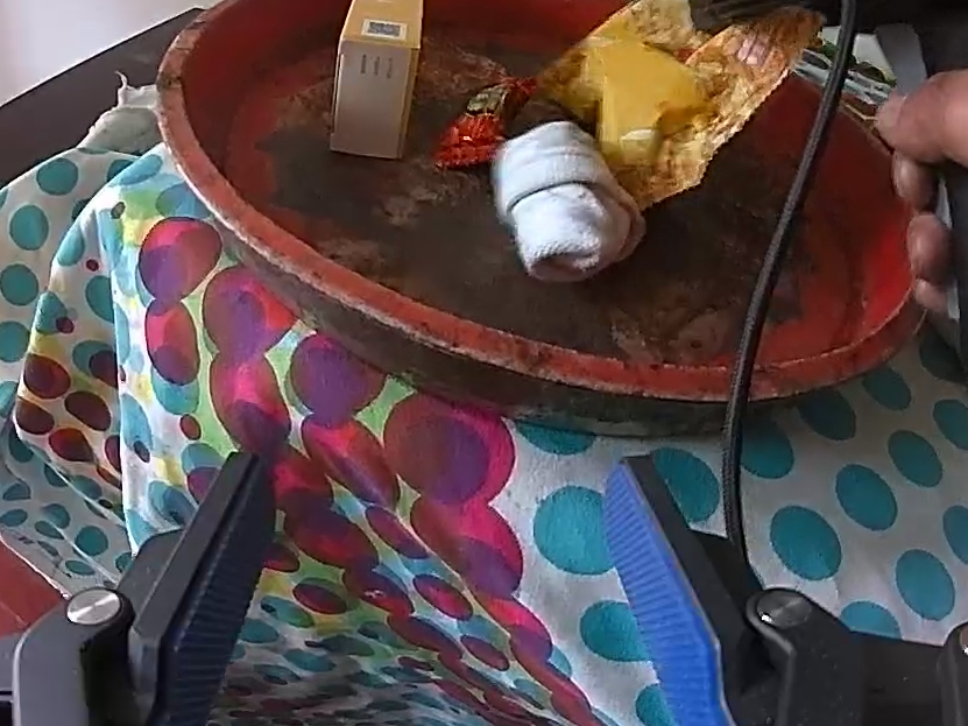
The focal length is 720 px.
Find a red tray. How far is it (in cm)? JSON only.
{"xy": [394, 255], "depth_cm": 23.9}
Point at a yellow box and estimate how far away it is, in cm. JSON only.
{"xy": [375, 77], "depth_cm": 26.1}
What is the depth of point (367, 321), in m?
0.17
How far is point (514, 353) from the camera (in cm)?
16.0
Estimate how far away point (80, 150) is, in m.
0.38
